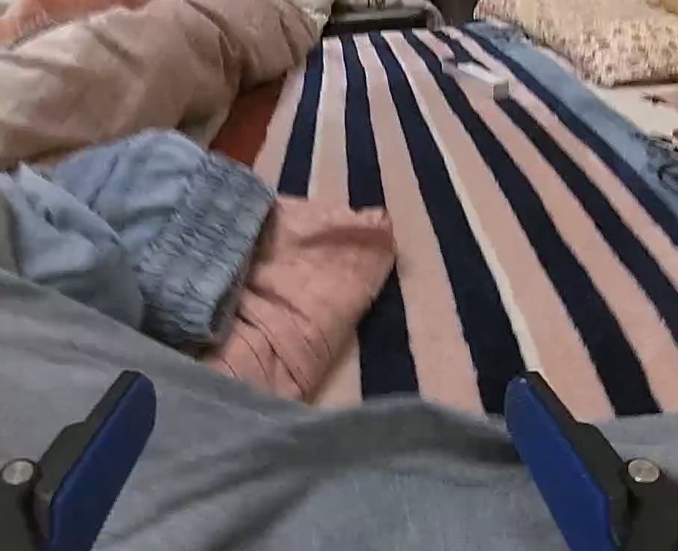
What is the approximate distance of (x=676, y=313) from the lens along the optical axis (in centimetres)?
25.2

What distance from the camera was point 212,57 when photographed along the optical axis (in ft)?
1.72

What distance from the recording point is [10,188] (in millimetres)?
204

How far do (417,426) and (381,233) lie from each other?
0.15m

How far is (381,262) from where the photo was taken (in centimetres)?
30.7

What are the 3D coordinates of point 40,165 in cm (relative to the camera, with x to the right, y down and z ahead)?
(-29.6, -10.5, 37.4)

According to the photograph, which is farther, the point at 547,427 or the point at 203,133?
the point at 203,133

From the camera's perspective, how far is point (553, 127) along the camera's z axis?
486 millimetres

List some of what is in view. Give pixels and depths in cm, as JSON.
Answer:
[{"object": "bunched duvet", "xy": [37, 74], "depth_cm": 35.5}, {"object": "pants", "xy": [335, 529], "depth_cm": 16.9}, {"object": "light blue garment", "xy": [186, 223], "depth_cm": 26.0}]

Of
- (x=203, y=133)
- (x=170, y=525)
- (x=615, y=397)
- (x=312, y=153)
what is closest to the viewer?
(x=170, y=525)

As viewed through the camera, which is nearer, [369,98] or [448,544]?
[448,544]

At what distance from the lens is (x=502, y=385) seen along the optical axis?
242 mm

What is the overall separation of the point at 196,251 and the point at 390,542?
7.18 inches

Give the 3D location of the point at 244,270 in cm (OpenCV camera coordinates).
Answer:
(-5.6, -0.3, 26.4)

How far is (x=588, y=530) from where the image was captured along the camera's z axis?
65 mm

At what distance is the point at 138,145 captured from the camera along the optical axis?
28.9 cm

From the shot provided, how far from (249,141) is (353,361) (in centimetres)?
37.5

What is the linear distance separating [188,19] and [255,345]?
0.45 metres
